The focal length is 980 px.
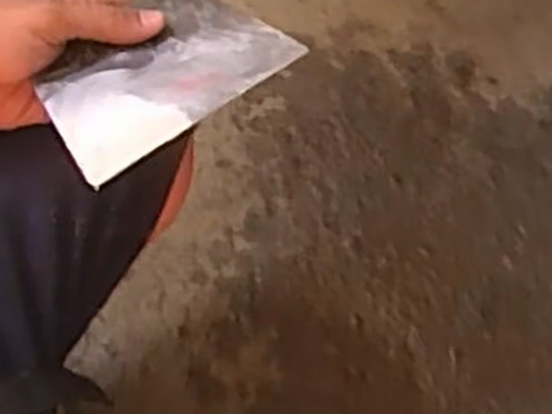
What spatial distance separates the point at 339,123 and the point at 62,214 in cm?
47.6

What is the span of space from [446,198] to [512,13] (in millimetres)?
232

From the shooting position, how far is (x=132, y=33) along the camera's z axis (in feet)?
1.781

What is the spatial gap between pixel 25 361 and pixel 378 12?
0.627 metres

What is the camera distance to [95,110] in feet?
1.733

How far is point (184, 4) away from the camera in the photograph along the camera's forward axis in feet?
1.891

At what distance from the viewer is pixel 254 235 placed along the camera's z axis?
0.976 m

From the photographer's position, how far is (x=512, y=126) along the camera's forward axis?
1.024 m

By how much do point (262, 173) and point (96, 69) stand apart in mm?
465

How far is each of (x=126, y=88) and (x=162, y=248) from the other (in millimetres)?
446

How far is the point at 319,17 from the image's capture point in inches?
41.64

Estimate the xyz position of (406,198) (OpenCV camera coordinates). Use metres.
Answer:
(0.129, -0.010, 0.996)

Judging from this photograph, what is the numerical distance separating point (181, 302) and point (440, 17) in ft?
1.368

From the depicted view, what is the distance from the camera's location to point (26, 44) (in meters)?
0.522

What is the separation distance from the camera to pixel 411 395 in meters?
0.919

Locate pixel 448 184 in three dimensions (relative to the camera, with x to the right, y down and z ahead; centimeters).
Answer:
(17.2, -2.3, 100.3)

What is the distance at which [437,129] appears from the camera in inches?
40.34

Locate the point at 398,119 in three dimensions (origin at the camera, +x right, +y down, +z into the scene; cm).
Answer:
(12.6, -9.1, 102.5)
